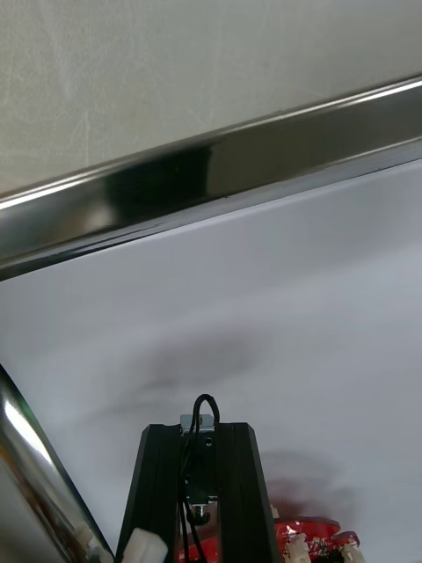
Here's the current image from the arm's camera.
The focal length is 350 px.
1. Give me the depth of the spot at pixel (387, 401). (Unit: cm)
13.0
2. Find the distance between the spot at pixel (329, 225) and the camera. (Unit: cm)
10.1
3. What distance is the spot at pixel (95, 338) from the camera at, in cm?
10.4
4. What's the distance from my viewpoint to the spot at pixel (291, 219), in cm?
9.9
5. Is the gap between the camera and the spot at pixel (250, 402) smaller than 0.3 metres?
yes
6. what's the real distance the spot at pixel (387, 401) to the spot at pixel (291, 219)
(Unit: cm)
8.4
